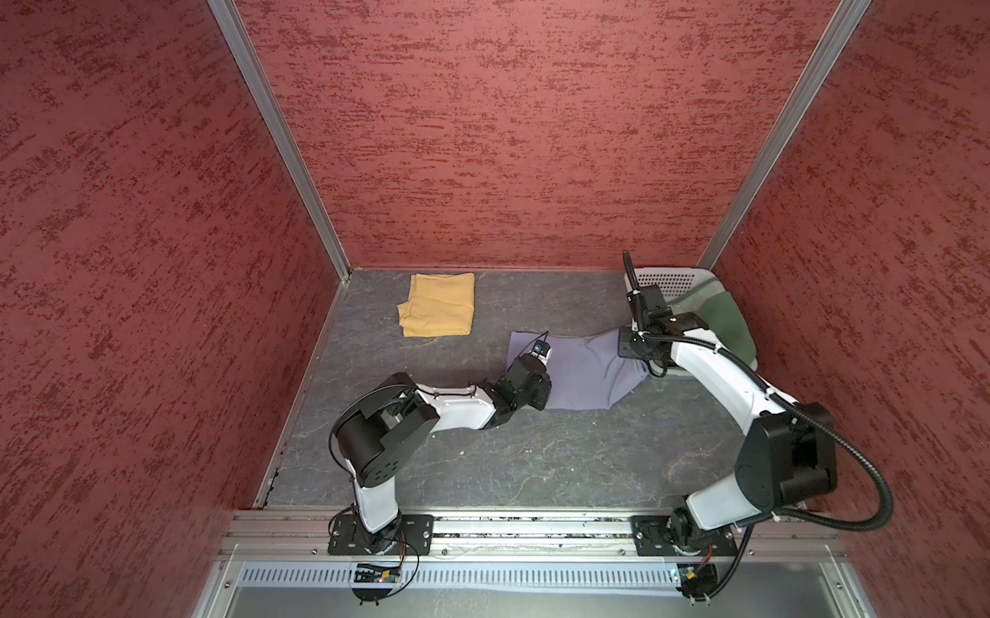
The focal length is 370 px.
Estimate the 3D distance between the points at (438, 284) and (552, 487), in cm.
67.3
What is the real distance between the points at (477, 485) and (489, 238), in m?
0.71
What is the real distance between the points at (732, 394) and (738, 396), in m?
0.009
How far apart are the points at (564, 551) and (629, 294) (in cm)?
52.5
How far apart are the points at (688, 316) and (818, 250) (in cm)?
44.2
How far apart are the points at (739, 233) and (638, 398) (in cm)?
58.8
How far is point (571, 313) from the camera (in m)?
1.14
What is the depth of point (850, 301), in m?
0.74
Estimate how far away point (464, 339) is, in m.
1.07
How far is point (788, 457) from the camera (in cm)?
44.1
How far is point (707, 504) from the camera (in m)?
0.61
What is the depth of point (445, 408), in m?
0.54
